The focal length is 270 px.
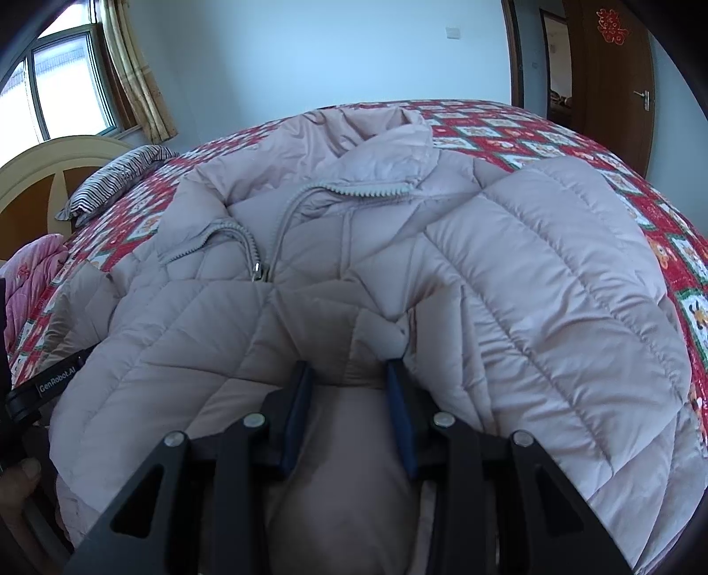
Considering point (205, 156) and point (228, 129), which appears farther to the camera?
point (228, 129)

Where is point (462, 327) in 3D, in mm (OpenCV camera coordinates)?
(51, 11, 111)

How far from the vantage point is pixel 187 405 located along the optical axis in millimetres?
106

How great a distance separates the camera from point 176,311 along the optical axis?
150mm

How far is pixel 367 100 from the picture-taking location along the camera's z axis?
4.792 feet

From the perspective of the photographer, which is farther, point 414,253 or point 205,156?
point 205,156

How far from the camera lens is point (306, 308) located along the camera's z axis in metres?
0.135

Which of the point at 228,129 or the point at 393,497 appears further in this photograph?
the point at 228,129

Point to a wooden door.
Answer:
(620, 79)

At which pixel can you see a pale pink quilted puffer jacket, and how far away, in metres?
(508, 274), 0.120 metres

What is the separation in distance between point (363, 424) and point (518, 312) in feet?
0.285

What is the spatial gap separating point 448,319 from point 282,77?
2.001 meters

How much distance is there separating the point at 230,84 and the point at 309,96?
587 millimetres

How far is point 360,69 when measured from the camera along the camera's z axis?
50.97 inches

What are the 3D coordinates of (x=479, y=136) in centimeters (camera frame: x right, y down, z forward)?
(22.4, -28.0, 35.5)

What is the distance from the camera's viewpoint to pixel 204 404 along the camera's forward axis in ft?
0.351

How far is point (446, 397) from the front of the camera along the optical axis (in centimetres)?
9.3

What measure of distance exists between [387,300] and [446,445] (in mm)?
84

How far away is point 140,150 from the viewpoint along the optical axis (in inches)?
33.25
